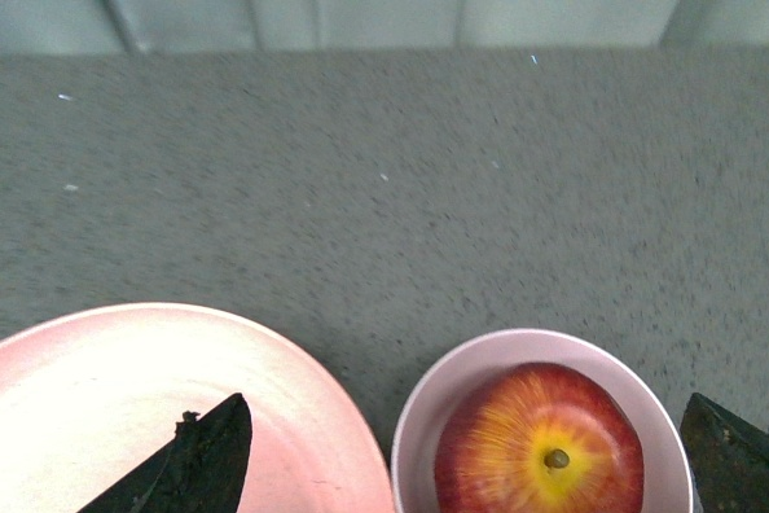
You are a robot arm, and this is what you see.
Left or right: which way does the apple travel to reach the plate at (99, 382) in this shot?
left
Would going 3 cm forward take the gripper's fingertips beyond the apple? Return a boolean.
false
With respect to the picture, does the apple head down or up to reach the plate at (99, 382)?
up
